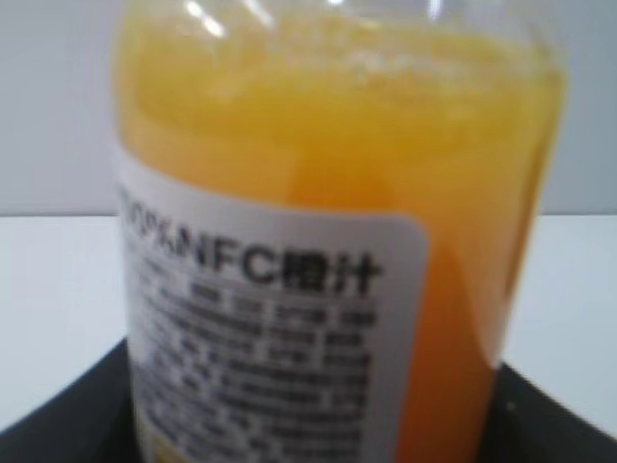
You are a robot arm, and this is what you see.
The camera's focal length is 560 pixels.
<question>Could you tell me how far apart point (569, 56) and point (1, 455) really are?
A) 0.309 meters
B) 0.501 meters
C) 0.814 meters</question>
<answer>A</answer>
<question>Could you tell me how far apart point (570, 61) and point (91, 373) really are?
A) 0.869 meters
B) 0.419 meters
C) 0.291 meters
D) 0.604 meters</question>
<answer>C</answer>
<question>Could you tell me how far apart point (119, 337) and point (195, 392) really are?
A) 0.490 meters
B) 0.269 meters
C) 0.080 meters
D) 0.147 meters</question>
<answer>D</answer>
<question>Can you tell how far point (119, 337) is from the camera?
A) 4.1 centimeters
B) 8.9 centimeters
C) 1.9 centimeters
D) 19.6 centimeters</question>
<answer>D</answer>
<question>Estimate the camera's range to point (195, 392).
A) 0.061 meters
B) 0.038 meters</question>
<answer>A</answer>
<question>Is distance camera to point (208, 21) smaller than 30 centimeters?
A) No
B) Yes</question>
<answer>B</answer>
